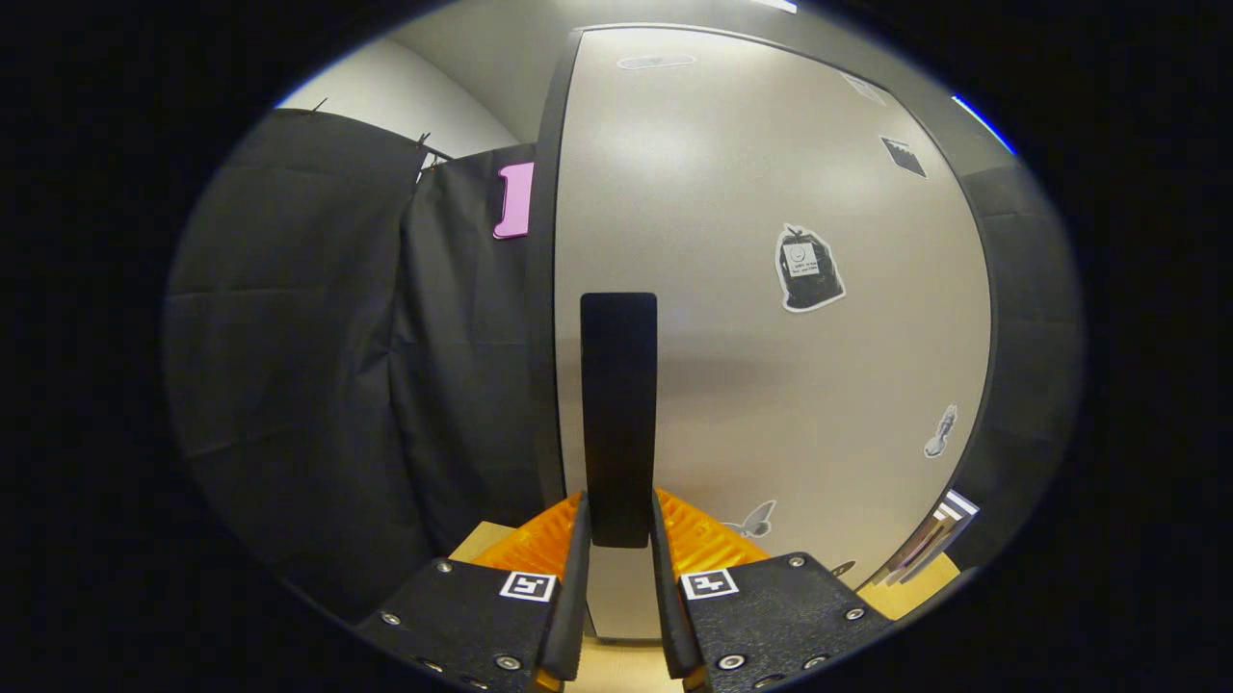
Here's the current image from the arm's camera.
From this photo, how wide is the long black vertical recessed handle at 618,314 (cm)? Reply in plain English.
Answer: Side to side, the width of the long black vertical recessed handle at 618,314 is about 2.8 centimeters.
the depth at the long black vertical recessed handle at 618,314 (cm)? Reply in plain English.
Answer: From the look of it, the long black vertical recessed handle at 618,314 is 11.5 centimeters from the camera.
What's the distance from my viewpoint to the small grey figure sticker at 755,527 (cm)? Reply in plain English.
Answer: The small grey figure sticker at 755,527 is at a depth of 16.5 centimeters.
